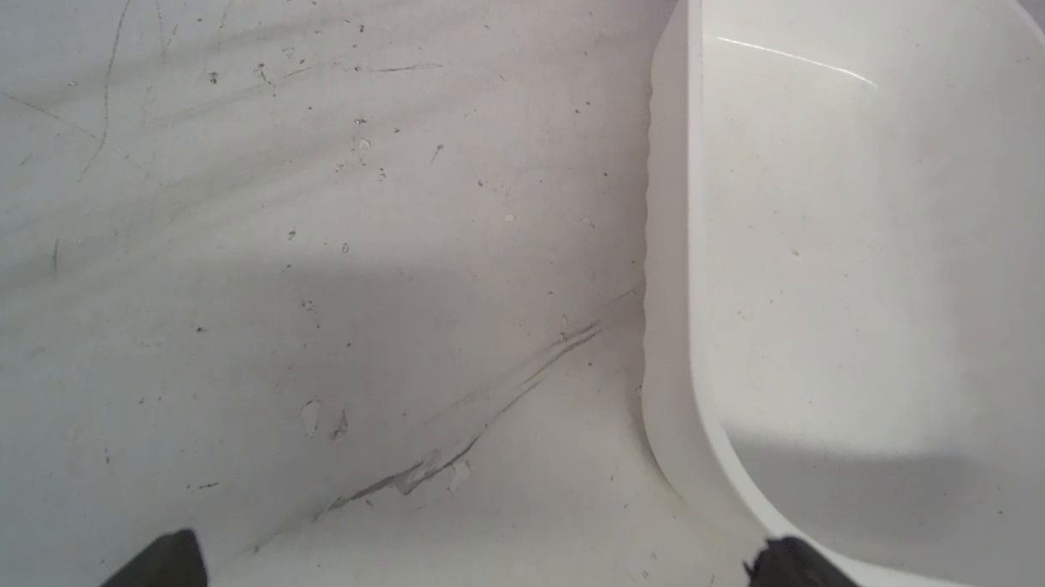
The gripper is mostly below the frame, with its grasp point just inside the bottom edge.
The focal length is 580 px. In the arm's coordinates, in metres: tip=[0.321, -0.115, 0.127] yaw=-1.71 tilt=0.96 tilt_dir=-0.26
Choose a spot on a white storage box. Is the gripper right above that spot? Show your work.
White storage box: at (922, 269)
Where the gripper would land: (433, 567)
Gap right in the image ≈ 0.220 m
Gap up in the image ≈ 0.113 m
Image right, in the arm's axes = (cos(yaw), sin(yaw)) = (cos(-1.71), sin(-1.71)) = (-0.139, -0.990)
Image up, in the arm's axes = (-sin(yaw), cos(yaw)) = (0.990, -0.139)
Move = gap right × image right + gap up × image up = 0.220 × (-0.139, -0.990) + 0.113 × (0.990, -0.139) = (0.081, -0.234) m
Goal = tip + move = (0.321, -0.115) + (0.081, -0.234) = (0.402, -0.349) m
Distance to move = √(0.081² + (-0.234)²) = 0.248 m
Lined up (within 0.02 m)? 0.248 ≥ 0.02, so no
